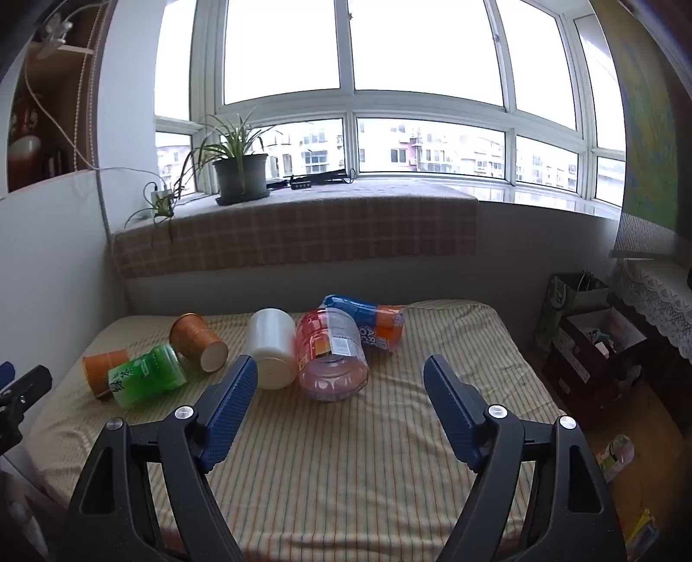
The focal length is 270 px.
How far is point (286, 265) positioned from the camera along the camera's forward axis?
56.4 centimetres

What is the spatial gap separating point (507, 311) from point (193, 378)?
746 mm

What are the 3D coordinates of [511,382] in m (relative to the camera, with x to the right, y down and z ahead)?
(0.232, 0.129, 0.292)

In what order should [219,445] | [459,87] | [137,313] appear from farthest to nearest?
[459,87]
[137,313]
[219,445]

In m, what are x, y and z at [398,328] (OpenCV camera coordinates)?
(0.081, 0.057, 0.364)

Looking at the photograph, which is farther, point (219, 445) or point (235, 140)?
point (235, 140)

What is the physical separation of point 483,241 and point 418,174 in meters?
0.79

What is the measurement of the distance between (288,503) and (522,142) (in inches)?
68.11

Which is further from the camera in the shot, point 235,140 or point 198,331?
point 235,140

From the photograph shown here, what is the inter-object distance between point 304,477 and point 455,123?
1.47m

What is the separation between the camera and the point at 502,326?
1.375ft

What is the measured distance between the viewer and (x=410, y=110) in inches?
40.60

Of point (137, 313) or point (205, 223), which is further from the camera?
point (137, 313)

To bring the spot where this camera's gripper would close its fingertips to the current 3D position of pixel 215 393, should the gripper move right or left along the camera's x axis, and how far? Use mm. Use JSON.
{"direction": "left", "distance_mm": 46}

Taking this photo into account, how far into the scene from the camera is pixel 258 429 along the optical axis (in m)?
0.27

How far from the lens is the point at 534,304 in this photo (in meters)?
0.63

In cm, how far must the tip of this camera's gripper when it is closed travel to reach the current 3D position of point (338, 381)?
18.0

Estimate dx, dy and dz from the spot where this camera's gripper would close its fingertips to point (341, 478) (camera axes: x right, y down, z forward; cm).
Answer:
(0.0, 14.8, 8.2)

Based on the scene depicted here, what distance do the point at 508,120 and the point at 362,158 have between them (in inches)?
33.71

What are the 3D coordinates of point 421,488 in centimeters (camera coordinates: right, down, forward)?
(7.6, 18.9, 19.1)

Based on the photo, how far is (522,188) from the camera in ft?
3.80

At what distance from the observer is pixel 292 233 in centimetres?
53.5

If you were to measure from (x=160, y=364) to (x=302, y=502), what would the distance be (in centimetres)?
24.5

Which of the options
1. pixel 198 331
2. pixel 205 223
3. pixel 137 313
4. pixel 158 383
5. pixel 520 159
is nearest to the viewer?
pixel 158 383

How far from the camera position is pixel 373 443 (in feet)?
0.81

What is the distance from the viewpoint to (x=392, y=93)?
1.00 m

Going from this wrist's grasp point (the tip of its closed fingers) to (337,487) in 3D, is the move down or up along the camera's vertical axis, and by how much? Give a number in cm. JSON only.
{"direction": "down", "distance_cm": 15.3}
